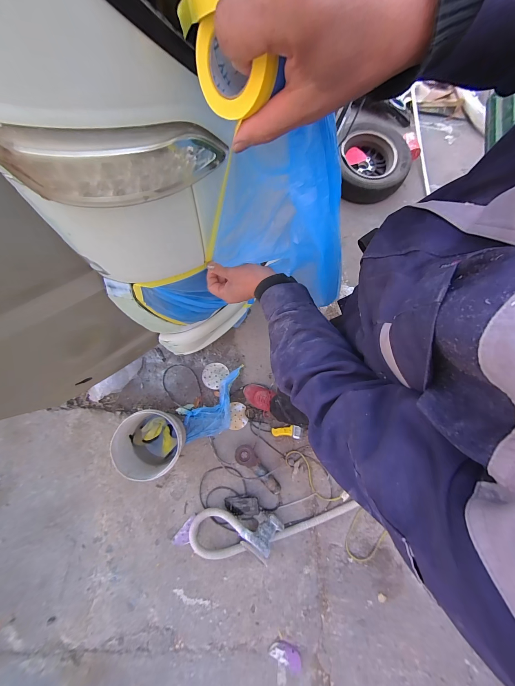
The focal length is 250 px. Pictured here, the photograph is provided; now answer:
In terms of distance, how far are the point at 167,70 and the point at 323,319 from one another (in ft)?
1.035

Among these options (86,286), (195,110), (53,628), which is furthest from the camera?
(53,628)

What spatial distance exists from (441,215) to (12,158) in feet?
1.224

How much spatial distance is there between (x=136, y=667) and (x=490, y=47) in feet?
6.214

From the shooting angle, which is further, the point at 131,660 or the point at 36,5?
the point at 131,660

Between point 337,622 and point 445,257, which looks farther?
point 337,622

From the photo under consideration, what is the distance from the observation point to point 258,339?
1.434 metres

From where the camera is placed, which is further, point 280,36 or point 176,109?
point 176,109

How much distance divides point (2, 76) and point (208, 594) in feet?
5.203

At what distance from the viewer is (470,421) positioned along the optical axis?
138mm

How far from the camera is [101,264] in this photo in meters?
0.387

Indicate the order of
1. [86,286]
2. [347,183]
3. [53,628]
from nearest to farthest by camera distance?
1. [86,286]
2. [53,628]
3. [347,183]

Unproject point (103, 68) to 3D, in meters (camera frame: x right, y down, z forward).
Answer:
(-0.116, -0.207, 0.191)

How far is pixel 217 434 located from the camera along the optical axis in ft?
4.109

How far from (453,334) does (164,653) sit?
1.628 m

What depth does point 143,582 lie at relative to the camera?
1.098m

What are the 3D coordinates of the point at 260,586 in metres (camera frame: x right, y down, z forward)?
(0.014, 1.080, 1.124)

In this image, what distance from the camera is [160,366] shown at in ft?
4.445

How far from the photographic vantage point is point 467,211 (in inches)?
8.79

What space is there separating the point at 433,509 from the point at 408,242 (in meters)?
0.234

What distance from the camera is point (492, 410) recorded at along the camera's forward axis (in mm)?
136

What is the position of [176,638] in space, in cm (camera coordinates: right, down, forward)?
(-33.7, 122.5, 105.2)

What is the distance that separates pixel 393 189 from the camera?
1535 millimetres
